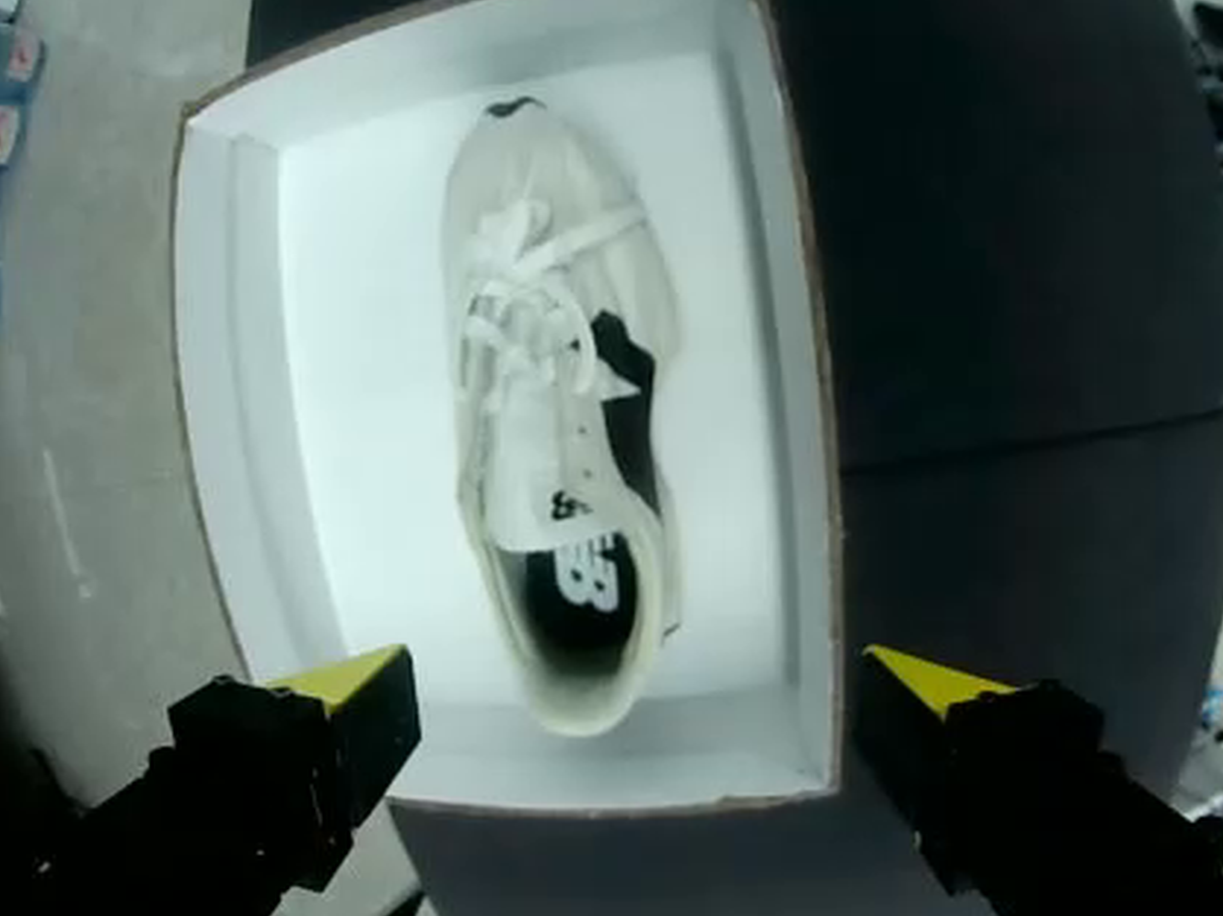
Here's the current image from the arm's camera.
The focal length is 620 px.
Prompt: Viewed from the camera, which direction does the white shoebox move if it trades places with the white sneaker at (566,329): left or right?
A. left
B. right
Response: B.

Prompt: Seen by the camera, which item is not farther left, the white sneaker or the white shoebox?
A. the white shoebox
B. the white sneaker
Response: B.

